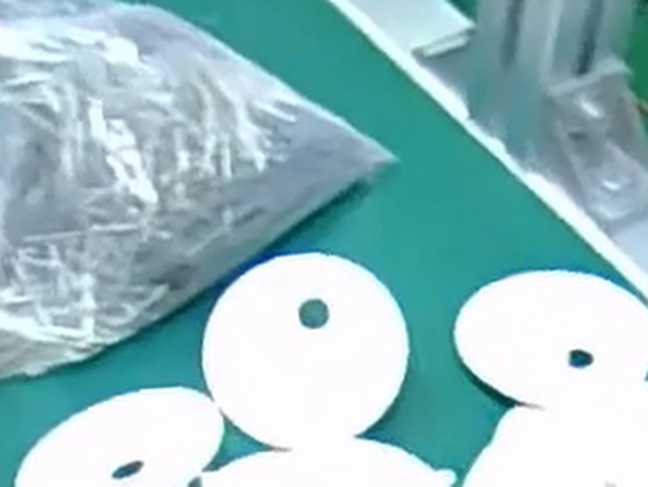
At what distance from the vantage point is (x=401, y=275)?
532 mm

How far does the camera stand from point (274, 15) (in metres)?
0.701

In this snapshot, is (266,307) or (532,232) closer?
(266,307)

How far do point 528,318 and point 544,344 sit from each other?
0.013 meters

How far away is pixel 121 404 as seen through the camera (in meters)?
0.477

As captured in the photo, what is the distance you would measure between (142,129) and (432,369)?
13.3cm

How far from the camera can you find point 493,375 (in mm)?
490

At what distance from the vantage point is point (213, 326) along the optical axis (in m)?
0.491

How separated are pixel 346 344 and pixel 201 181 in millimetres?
79

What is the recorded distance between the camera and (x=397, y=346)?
48.2 centimetres

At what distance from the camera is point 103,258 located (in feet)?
1.627

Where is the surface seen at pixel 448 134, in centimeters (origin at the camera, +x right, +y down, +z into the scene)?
(4.8, -4.2, 57.9)

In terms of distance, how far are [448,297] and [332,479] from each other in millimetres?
87

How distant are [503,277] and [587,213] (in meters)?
0.040

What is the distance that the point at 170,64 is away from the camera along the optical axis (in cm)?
54.8

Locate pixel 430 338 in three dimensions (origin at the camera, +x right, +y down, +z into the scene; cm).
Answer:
(3.5, 3.2, 50.5)

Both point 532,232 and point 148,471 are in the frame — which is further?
point 532,232

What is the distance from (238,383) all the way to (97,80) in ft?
0.414

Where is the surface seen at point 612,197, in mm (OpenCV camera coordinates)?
(104, -17, 548)

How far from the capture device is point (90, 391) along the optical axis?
1.618ft

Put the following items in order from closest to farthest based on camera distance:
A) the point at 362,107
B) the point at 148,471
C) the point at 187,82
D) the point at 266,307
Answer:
the point at 148,471 < the point at 266,307 < the point at 187,82 < the point at 362,107

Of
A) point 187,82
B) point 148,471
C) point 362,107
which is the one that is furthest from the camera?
point 362,107
